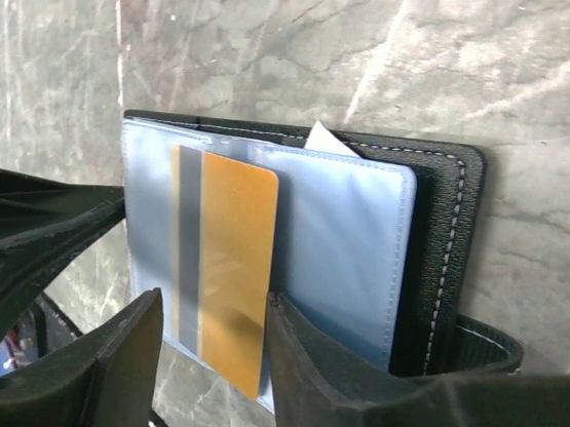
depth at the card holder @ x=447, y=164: 4 inches
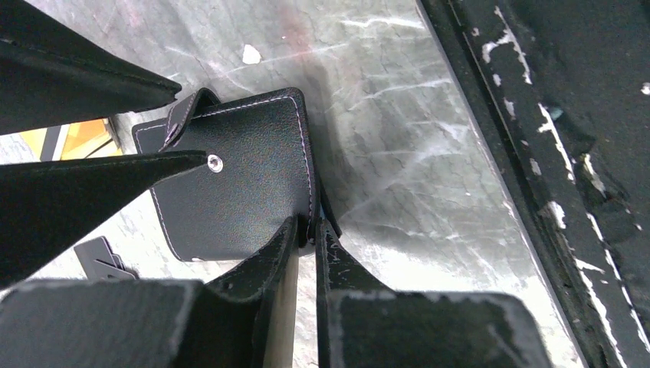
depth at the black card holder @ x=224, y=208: 6 inches
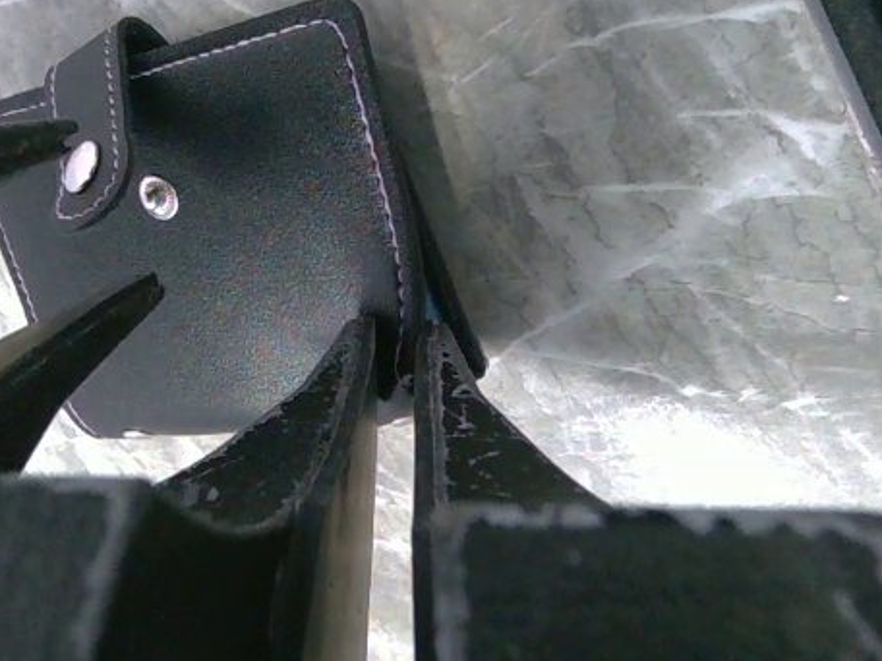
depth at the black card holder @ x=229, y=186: 6 inches
